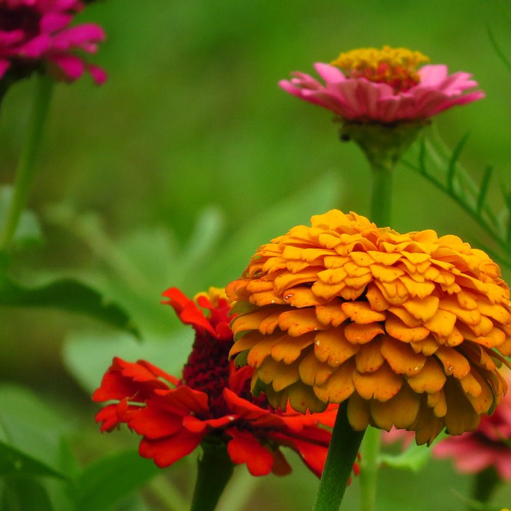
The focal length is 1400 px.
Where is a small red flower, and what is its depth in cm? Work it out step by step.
Position in the image: (208, 401)
Endpoints: (113, 360), (326, 451)
Apparent span = √((326 − 113)² + (451 − 360)²) = 232 px
Actual span ≈ 6.1 cm
Depth = focal length × actual span / apparent span = 1400 × 6.1 / 232 = 36.8 cm
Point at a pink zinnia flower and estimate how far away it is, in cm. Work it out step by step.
Position in the image: (383, 86)
Endpoints: (278, 82), (482, 93)
Apparent span = √((482 − 278)² + (93 − 82)²) = 204 px
Actual span ≈ 6.1 cm
Depth = focal length × actual span / apparent span = 1400 × 6.1 / 204 = 41.9 cm
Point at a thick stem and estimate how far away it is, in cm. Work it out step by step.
Position in the image: (28, 157)
Endpoints: (6, 248), (47, 76)
Apparent span = √((47 − 6)² + (248 − 76)²) = 177 px
Actual span ≈ 6.2 cm
Depth = focal length × actual span / apparent span = 1400 × 6.2 / 177 = 49.0 cm
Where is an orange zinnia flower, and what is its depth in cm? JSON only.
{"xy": [377, 325], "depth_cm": 33.0}
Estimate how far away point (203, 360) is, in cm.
38.1
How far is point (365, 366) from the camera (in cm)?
32.4
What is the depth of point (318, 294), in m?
0.327
